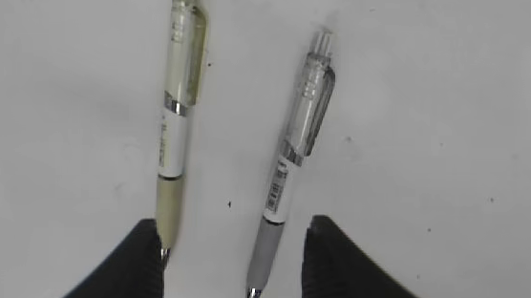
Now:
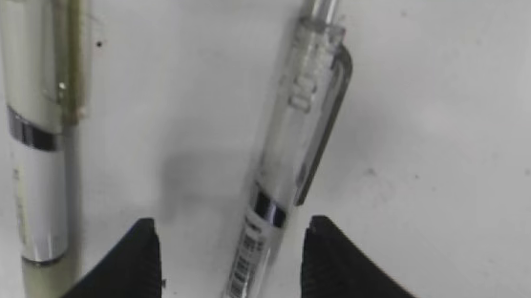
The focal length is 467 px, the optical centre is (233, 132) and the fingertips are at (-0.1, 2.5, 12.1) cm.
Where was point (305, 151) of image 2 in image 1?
[310, 121]
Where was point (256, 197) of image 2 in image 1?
[284, 148]
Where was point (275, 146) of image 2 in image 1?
[295, 119]
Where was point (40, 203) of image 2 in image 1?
[174, 143]
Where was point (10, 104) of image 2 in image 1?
[167, 90]
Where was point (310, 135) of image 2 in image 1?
[313, 112]
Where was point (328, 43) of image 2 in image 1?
[321, 65]
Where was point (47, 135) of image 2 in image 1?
[184, 107]
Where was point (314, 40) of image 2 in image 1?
[315, 64]
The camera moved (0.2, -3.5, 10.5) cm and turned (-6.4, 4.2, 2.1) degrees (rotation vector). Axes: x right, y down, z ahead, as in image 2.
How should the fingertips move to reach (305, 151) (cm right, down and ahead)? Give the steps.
Match in image 1: (310, 121)
Lens distortion: small
With the camera's turn undone = (310, 121) rotated by (6.4, -4.2, -2.1) degrees = (274, 67)
Shift in y = 67 − 151 = -84 px
Pixels from centre = 67 − 132 = -65 px
Depth = (focal length × move down − pixels from centre × move ahead) / shift = (467 × (-3.5) − (-65) × 10.5) / (-84) = (-1634.5 − (-682.5)) / (-84) = -952 / (-84) = 11.3 cm
Right of the camera = (x − centre x) × depth / focal length = (305 − 233) × 11.3 / 467 = 1.7 cm
Down from the camera = (y − centre y) × depth / focal length = (151 − 132) × 11.3 / 467 = 0.5 cm
From the fingertips = (right, down, depth) − fingertips = (1.7, 0.5, 11.3) − (-0.1, 2.5, 12.1) = (1.8, -2.0, -0.8) cm
Would closing now pinch that exact spot? no
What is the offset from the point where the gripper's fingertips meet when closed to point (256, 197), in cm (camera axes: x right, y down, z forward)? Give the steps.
Match in image 1: (284, 148)
Lens distortion: small
With the camera's turn undone = (284, 148) rotated by (6.4, -4.2, -2.1) degrees = (249, 95)
Shift in y = 95 − 197 = -102 px
Pixels from centre = 95 − 132 = -37 px
Depth = (focal length × move down − pixels from centre × move ahead) / shift = (467 × (-3.5) − (-37) × 10.5) / (-102) = (-1634.5 − (-388.5)) / (-102) = -1246 / (-102) = 12.2 cm
Right of the camera = (x − centre x) × depth / focal length = (256 − 233) × 12.2 / 467 = 0.6 cm
Down from the camera = (y − centre y) × depth / focal length = (197 − 132) × 12.2 / 467 = 1.7 cm
From the fingertips = (right, down, depth) − fingertips = (0.6, 1.7, 12.2) − (-0.1, 2.5, 12.1) = (0.7, -0.8, 0.1) cm
Would closing now pinch that exact spot? yes
